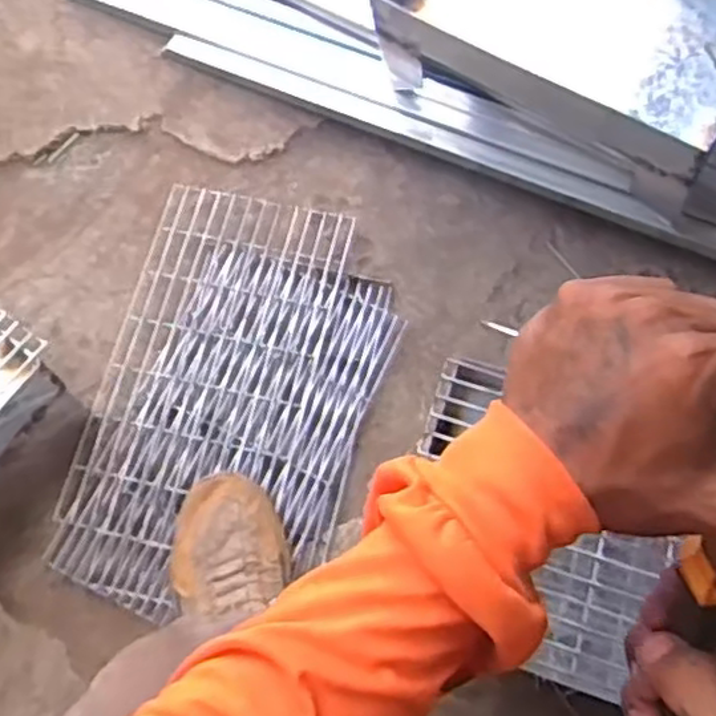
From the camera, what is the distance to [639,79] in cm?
82.1

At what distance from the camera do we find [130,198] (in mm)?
1003

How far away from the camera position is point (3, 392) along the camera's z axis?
2.505ft

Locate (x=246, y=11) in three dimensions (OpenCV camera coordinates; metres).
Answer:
(-0.144, -0.449, 1.029)

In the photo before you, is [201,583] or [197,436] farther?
[197,436]

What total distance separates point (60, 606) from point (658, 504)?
724mm

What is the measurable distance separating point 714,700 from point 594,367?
129 mm

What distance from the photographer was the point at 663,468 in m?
0.28

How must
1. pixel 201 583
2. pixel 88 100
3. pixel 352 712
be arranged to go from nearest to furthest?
pixel 352 712 → pixel 201 583 → pixel 88 100

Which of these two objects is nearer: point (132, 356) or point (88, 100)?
point (132, 356)

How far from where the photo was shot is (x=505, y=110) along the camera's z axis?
2.825 ft

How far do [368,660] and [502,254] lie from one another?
69.9 cm

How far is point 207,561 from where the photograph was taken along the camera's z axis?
0.79 m

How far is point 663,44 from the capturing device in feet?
2.66

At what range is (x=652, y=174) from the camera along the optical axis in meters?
0.77

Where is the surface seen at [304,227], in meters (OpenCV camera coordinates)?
(-0.060, -0.151, 0.935)

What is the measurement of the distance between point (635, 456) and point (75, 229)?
85.7 centimetres

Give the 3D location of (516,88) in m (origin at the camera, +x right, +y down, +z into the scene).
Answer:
(0.166, -0.283, 0.827)

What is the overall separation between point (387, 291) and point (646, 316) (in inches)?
25.48

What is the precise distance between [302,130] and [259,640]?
2.608 feet

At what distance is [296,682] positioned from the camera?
29.0 cm

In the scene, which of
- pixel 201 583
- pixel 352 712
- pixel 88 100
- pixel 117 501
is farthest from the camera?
pixel 88 100
